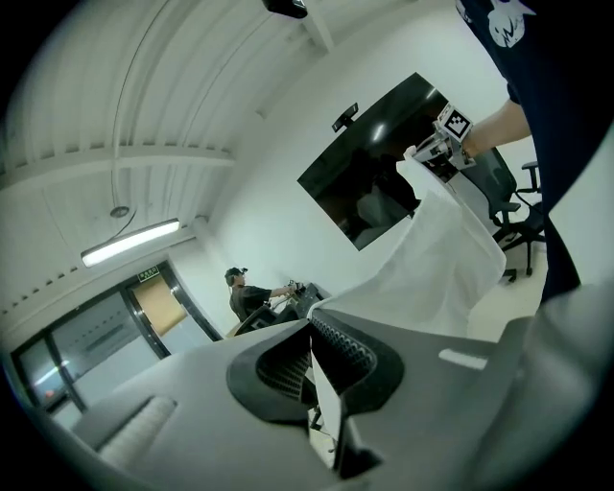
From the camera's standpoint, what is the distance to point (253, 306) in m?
1.40

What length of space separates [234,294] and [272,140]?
1.79m

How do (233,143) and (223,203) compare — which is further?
(223,203)

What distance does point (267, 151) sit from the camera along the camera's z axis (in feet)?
4.92

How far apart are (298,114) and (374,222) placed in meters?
1.37

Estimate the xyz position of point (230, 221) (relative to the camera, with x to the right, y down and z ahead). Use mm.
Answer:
(-1191, -311, 2062)

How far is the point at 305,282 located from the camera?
1864 millimetres

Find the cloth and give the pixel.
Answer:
[436, 258]

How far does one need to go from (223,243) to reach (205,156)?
4.768ft

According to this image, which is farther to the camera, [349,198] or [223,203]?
[223,203]

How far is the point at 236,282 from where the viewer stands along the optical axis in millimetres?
1518

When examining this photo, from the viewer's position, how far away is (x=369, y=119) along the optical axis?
0.73 metres

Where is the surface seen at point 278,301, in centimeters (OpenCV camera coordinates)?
(-43.6, 89.8, 202.8)

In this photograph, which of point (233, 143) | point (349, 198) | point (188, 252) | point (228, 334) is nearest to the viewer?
point (349, 198)

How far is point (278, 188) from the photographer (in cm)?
159.2

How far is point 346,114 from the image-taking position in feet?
2.69

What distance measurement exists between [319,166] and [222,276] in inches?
94.35

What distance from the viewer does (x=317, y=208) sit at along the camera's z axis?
1497 mm
